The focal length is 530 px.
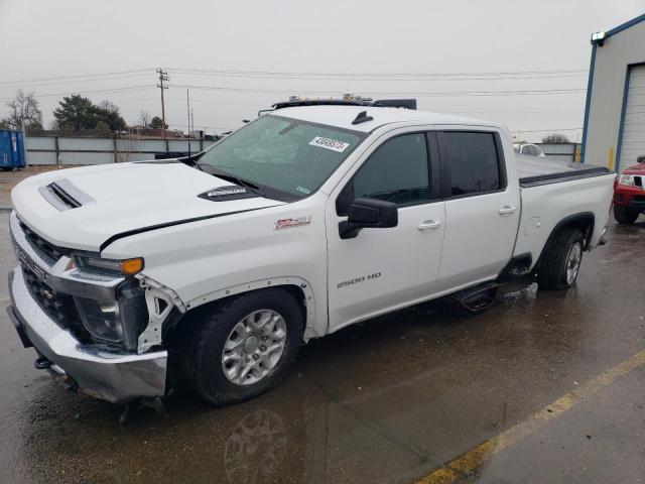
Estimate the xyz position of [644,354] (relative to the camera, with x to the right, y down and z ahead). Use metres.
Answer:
(2.68, 0.94, 4.39)

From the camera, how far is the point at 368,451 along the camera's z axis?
117 inches

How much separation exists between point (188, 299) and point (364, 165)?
154 centimetres

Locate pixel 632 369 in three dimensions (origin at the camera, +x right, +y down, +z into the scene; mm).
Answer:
(2418, 995, 4117)

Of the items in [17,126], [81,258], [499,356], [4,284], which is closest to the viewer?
[81,258]

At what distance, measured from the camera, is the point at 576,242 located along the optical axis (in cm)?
592

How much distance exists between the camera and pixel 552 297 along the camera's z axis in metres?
5.88

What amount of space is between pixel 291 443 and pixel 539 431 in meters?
1.53

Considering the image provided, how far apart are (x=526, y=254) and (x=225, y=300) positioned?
3327 mm

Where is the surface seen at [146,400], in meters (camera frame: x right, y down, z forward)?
(-0.98, 0.89, 2.95)

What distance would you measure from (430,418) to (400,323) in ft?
5.61

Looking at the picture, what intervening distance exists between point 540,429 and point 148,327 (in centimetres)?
243

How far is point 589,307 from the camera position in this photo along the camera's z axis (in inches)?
220

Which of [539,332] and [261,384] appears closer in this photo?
[261,384]

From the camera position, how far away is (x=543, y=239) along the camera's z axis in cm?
533

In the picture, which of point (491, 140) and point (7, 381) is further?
point (491, 140)

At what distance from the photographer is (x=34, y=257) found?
118 inches

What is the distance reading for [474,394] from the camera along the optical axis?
12.1 feet

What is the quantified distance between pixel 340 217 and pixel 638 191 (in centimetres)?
962

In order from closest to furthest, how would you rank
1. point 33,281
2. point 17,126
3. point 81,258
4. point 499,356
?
point 81,258, point 33,281, point 499,356, point 17,126

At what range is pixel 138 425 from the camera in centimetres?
320

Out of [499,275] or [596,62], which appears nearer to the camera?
[499,275]

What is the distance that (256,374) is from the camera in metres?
3.41
